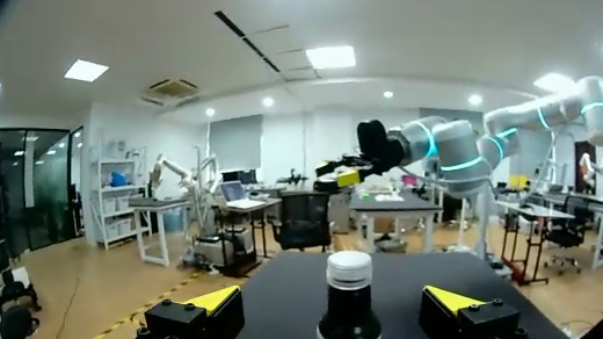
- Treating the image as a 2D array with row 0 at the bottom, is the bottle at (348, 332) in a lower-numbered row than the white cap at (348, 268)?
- yes
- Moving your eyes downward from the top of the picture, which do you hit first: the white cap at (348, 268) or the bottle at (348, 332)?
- the white cap
